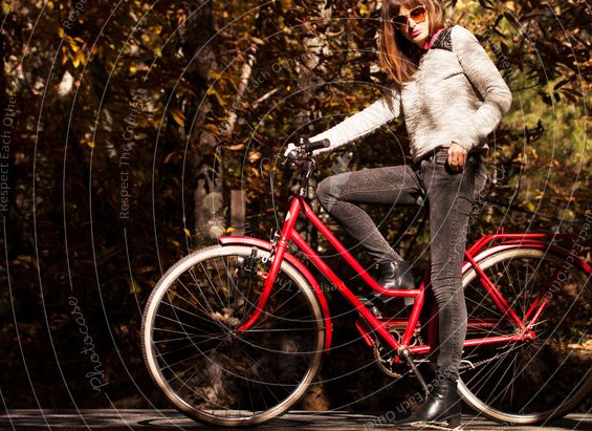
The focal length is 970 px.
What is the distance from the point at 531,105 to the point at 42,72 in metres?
8.17

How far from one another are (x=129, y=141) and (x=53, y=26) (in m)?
1.00

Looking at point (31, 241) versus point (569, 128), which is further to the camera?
point (569, 128)

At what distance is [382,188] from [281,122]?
2.23 metres

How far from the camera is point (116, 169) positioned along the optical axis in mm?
7861

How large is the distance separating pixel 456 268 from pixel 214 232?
7.73 feet

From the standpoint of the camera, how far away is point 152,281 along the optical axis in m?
7.24

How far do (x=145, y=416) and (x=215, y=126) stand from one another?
195 cm

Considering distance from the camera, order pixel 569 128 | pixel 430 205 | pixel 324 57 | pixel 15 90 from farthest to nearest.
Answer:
pixel 569 128 → pixel 15 90 → pixel 324 57 → pixel 430 205

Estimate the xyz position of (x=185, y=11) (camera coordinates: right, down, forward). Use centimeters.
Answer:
(-75, -139, 664)

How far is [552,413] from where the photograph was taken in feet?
16.7

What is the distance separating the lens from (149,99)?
7.30m

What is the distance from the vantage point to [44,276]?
755 cm

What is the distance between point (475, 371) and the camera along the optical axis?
555cm

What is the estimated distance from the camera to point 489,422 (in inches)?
200

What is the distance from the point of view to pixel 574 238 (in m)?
5.17

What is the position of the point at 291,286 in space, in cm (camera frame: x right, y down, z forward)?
(-2, 37, 501)

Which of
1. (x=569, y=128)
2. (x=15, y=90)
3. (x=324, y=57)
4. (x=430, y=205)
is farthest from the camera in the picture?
(x=569, y=128)

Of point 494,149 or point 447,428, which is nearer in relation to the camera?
point 447,428

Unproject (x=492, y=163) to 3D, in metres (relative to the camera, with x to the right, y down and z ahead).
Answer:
(1.40, -0.37, 6.88)

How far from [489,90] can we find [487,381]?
2.09m

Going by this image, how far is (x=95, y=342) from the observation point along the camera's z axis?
7745mm
